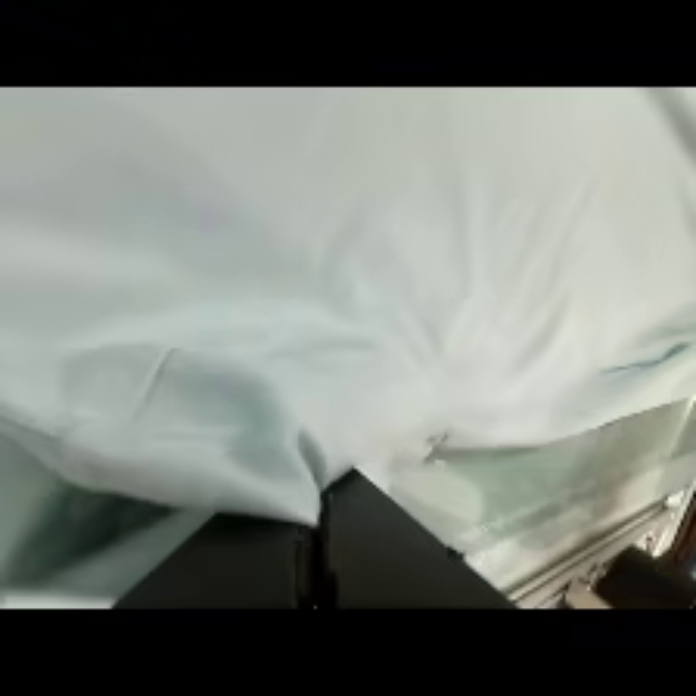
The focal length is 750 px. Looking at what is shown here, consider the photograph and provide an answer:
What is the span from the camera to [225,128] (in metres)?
0.196

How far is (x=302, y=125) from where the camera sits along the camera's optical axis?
0.213 meters

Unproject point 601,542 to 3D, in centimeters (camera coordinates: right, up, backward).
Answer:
(24.9, -16.4, -67.0)

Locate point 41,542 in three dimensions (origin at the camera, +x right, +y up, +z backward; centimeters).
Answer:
(-7.4, -4.8, -19.6)

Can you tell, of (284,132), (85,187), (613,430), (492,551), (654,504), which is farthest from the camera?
(654,504)

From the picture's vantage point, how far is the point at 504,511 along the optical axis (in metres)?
0.466

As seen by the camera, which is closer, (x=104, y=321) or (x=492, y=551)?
(x=104, y=321)

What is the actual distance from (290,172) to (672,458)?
654 millimetres

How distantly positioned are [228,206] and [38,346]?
6.5 cm

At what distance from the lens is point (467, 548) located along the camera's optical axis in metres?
0.445

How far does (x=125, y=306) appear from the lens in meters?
0.195

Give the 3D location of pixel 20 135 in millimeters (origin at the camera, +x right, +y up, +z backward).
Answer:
(-65, 48, -159)

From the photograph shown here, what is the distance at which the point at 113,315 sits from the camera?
0.193 meters

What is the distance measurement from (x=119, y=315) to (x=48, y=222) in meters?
0.031

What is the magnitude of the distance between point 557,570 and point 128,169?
52.8 cm

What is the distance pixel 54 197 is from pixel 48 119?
0.69 inches

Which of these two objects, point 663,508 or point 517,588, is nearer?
point 517,588

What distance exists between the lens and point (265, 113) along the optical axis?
0.203 m

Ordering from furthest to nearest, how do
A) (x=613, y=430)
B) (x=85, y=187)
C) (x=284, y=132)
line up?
(x=613, y=430) → (x=284, y=132) → (x=85, y=187)

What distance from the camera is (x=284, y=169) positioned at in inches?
8.48

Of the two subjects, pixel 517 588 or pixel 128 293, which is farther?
pixel 517 588

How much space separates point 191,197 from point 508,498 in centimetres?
33.0

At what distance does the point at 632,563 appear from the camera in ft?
2.147
